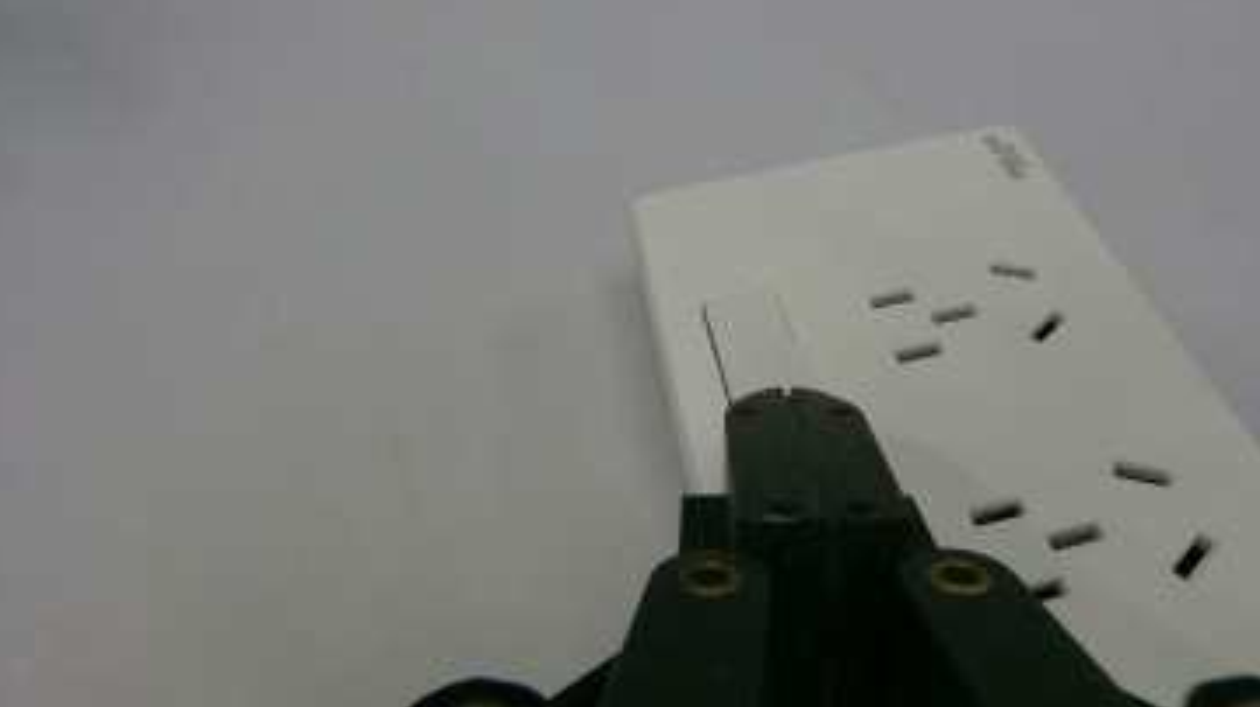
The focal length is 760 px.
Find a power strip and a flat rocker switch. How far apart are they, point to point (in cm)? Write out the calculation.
Power strip: pixel (1044, 407), depth ≈ 12.1 cm
Flat rocker switch: pixel (743, 337), depth ≈ 13.3 cm
Offset across the image ≈ 4.9 cm
Depth offset = 13.3 - 12.1 = 1.2 cm
Distance = √(offset across the image² + depth offset²) = √(4.9² + 1.2²) = 5.0 cm
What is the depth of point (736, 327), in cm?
13.4
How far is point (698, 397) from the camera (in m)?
0.126
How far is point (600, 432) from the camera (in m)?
0.152
